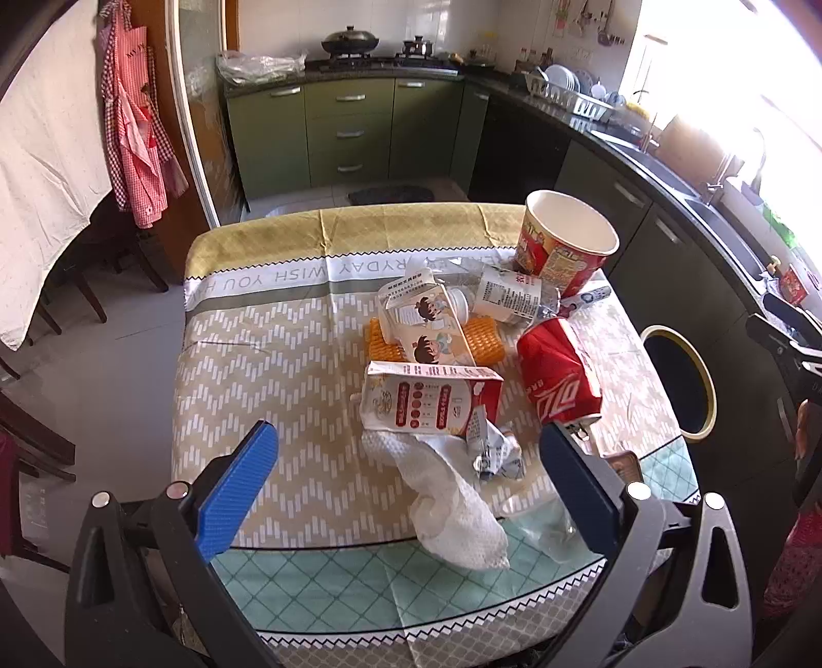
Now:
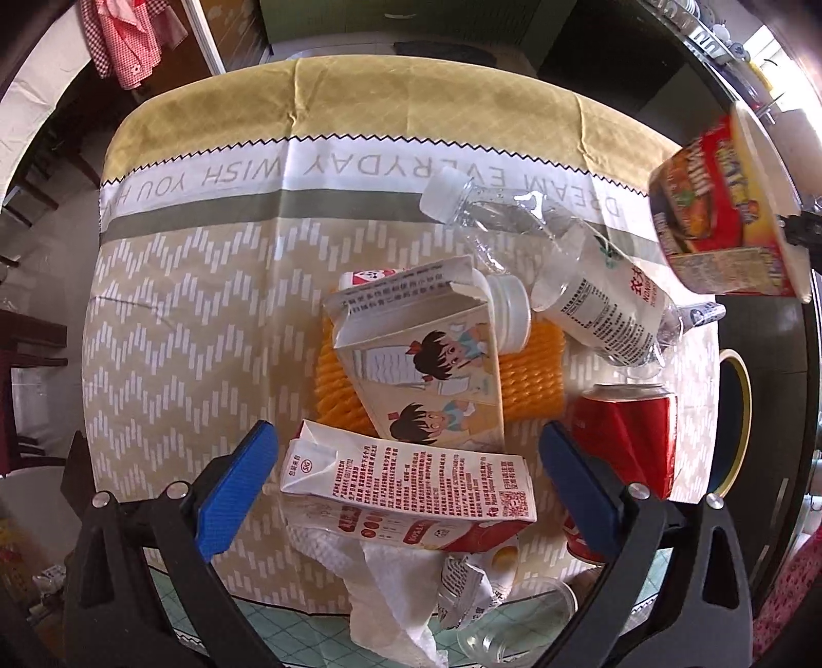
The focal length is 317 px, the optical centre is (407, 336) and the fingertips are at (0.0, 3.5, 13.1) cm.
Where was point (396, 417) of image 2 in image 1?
[416, 345]
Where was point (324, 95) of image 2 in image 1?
[339, 232]
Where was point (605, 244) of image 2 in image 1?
[499, 269]
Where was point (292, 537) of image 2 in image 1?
[367, 441]
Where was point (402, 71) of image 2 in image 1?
[379, 213]
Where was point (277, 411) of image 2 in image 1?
[346, 384]
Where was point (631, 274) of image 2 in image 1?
[516, 275]
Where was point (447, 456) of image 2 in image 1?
[446, 368]
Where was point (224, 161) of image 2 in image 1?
[286, 268]
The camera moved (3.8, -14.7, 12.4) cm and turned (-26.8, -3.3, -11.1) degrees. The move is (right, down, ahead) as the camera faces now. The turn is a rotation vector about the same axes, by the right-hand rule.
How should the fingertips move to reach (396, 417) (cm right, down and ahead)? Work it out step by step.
Match in image 1: (416, 345)
Lens distortion: small
Corrected for the turn = (416, 345) rotated by (26.8, 3.3, 11.1) degrees = (450, 192)
Shift in y = 192 - 417 = -225 px
Pixels from centre = 192 - 336 = -144 px
Depth = (focal length * move down - pixels from centre * move ahead) / shift = (317 * (-14.7) - (-144) * 12.4) / (-225) = (-4659.9 - (-1785.6)) / (-225) = -2874.3 / (-225) = 12.8 cm
Right of the camera = (x - centre x) * depth / focal length = (396 - 407) * 12.8 / 317 = -0.4 cm
Down from the camera = (y - centre y) * depth / focal length = (417 - 336) * 12.8 / 317 = 3.3 cm
From the fingertips = (right, down, depth) - fingertips = (-0.4, 3.3, 12.8) - (0.0, 3.5, 13.1) = (-0.4, -0.2, -0.3) cm
Between the fingers? yes
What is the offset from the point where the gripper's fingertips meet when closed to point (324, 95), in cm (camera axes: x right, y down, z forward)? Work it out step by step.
Match in image 1: (339, 232)
Lens distortion: too large to triangulate
Estimated depth ≈ 18.6 cm
Right of the camera ≈ -6.4 cm
Down from the camera ≈ -18.7 cm
From the fingertips = (right, down, depth) - fingertips = (-6.4, -18.7, 18.6) - (0.0, 3.5, 13.1) = (-6.4, -22.2, 5.5) cm
Between the fingers? no
